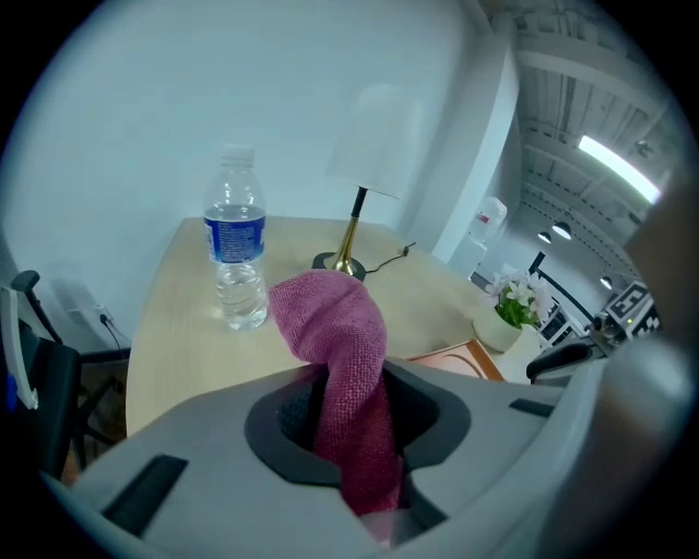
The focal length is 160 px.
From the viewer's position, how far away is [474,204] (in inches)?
42.68

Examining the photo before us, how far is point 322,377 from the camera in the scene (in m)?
0.078

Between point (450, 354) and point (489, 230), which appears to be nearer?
point (450, 354)

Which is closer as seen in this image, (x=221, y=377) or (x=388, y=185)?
(x=221, y=377)

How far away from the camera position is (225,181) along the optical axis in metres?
0.112

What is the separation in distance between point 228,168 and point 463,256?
188.3 cm

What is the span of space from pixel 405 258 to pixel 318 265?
393mm

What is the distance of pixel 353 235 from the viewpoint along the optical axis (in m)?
0.344

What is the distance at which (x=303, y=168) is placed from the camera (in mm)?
558

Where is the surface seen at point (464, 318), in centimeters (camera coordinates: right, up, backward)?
(31.3, -11.6, -39.8)

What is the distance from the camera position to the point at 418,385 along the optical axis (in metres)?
0.062

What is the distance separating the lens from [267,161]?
0.470 m

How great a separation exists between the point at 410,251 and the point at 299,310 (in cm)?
69.1

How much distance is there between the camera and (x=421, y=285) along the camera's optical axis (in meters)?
0.477

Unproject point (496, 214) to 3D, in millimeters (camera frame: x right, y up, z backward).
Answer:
(1358, 588, -1200)

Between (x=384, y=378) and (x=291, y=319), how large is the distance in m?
0.065

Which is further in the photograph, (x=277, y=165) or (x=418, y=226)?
(x=418, y=226)

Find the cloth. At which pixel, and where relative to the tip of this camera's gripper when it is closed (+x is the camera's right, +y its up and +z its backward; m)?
(333, 328), offset (-0.018, 0.025, 0.021)
